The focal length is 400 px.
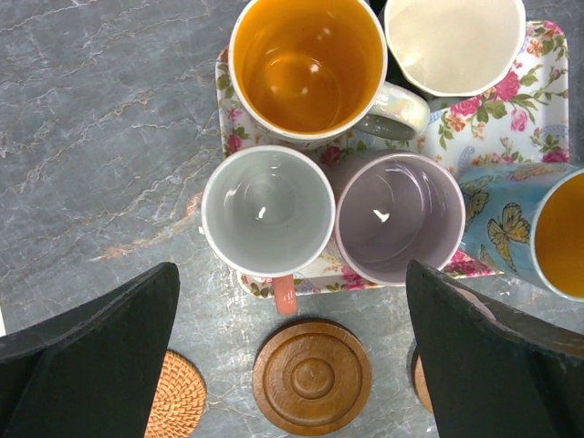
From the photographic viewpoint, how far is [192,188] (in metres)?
0.341

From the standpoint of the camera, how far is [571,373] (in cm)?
6.0

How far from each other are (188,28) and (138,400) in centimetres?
30.3

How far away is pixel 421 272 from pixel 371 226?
0.706 ft

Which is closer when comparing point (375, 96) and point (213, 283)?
point (375, 96)

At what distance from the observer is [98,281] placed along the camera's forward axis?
1.132ft

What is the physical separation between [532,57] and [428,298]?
1.057 ft

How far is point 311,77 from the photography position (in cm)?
32.6

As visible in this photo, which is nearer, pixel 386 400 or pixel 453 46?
pixel 453 46

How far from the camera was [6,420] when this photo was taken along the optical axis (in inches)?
2.40

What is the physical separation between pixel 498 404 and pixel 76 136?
352 millimetres

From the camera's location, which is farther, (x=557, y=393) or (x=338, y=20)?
(x=338, y=20)

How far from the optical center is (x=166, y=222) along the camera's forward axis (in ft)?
1.124

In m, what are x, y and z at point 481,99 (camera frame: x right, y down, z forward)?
(0.166, -0.105, 0.343)

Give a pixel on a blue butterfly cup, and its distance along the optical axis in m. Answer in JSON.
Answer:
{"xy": [578, 229], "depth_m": 0.284}

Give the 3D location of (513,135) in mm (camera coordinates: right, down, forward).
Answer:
(197, -74, 347)

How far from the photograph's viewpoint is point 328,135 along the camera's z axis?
8.67 inches

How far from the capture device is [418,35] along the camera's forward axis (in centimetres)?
25.9
